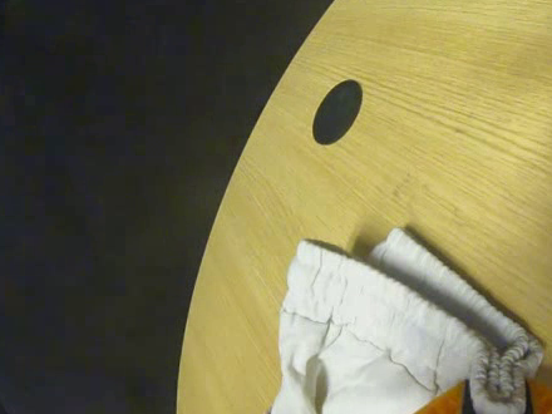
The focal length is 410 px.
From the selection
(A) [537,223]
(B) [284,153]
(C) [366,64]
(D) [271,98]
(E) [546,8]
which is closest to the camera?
(A) [537,223]

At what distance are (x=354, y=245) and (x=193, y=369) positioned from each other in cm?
33.2

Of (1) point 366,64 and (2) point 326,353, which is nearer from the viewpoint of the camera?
(2) point 326,353

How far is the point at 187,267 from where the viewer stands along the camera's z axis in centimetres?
47.3

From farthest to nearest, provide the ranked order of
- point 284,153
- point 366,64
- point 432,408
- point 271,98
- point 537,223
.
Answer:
point 271,98 → point 284,153 → point 366,64 → point 537,223 → point 432,408

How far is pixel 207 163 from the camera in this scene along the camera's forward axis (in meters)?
0.429

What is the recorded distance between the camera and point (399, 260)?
18.7 centimetres

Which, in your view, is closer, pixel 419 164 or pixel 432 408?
pixel 432 408

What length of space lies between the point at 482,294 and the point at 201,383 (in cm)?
38.3

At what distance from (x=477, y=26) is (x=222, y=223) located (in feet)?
1.070

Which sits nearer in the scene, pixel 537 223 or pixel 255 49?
pixel 537 223

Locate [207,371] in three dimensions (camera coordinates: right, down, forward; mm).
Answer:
(-95, 193, 412)

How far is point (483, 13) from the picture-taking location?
205 mm

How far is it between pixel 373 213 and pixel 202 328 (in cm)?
29.2

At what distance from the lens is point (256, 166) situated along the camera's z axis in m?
0.402

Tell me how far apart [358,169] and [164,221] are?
0.829ft

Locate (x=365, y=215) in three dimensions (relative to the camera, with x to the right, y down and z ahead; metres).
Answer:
(0.054, 0.006, 0.236)

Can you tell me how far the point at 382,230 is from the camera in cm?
21.9

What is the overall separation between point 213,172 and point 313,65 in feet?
0.529

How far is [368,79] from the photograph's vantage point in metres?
0.283

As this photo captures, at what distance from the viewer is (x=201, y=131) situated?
405mm

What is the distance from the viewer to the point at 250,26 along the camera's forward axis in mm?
363

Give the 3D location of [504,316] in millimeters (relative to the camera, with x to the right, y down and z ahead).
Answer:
(87, 51, 135)
